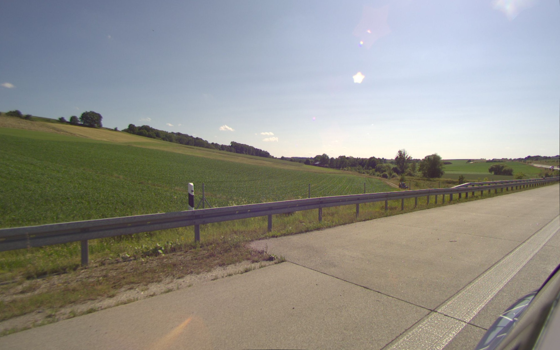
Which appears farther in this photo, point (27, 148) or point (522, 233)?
point (27, 148)

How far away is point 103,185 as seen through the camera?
46.5 metres

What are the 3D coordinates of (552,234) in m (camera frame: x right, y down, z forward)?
(6.65, 1.46, 6.96)

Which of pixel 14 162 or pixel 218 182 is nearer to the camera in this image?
pixel 14 162

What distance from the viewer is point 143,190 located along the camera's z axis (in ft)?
157

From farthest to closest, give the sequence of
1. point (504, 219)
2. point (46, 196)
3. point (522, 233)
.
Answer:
point (46, 196) > point (504, 219) > point (522, 233)

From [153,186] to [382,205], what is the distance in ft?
158

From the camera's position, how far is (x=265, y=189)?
74065 mm

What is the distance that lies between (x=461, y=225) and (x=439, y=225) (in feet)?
2.10

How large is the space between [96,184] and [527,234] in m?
52.1

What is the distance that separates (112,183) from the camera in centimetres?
4944

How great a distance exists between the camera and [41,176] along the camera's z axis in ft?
151

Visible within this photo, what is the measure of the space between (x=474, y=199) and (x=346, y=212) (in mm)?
10210

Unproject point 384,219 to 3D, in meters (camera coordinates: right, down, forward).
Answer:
(3.43, 1.46, 9.15)

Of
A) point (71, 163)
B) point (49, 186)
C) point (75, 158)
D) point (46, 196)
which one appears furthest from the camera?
point (75, 158)

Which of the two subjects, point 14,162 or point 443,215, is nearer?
point 443,215

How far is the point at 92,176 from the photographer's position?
2078 inches

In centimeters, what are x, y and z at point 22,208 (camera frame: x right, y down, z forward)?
(-2549, 354, 2906)

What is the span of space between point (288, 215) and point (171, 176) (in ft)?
226

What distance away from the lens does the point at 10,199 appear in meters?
31.6

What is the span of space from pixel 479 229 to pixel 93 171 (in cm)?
6623

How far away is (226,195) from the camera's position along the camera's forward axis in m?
54.3

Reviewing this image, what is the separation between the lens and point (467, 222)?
8.68 m
